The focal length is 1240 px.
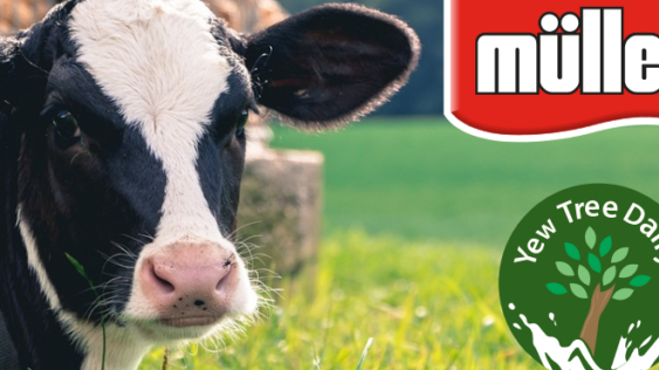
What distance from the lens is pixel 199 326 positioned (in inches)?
112

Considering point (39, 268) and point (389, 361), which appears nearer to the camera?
point (39, 268)

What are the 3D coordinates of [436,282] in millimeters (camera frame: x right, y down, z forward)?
(762, 699, 8967)

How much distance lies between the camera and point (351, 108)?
3825 mm

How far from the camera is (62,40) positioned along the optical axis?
10.5 feet

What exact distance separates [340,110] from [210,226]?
1057 mm

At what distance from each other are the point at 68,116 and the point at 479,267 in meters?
7.29

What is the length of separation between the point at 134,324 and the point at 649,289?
223 centimetres

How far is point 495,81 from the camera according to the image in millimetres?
4870

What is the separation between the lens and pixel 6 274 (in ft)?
10.8

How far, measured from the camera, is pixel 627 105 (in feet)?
16.2

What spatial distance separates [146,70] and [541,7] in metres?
2.28

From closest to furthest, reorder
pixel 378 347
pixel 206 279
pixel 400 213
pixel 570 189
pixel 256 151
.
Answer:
1. pixel 206 279
2. pixel 570 189
3. pixel 378 347
4. pixel 256 151
5. pixel 400 213

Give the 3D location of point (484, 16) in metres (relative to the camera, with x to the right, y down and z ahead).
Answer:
(0.61, -0.67, 4.92)

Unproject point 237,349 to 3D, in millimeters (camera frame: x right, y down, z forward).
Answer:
(-381, 675, 5108)

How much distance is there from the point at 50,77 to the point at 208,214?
588mm

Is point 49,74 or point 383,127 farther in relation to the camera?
point 383,127

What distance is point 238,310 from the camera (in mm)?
2837

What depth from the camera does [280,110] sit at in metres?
3.79

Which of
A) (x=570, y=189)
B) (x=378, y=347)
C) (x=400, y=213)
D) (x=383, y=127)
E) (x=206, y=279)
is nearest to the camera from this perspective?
(x=206, y=279)

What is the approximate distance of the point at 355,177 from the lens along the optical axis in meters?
28.1

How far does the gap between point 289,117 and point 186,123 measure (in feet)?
2.69

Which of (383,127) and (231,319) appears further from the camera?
(383,127)
